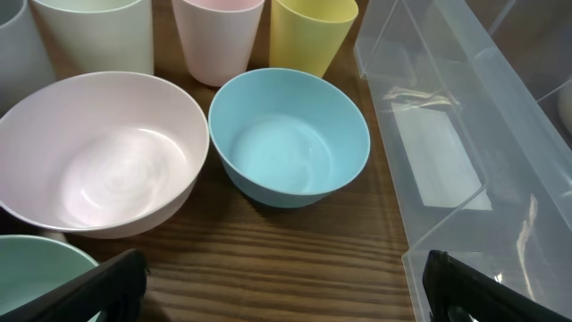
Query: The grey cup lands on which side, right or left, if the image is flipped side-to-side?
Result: right
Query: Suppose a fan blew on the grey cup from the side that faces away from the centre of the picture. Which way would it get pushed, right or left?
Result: right
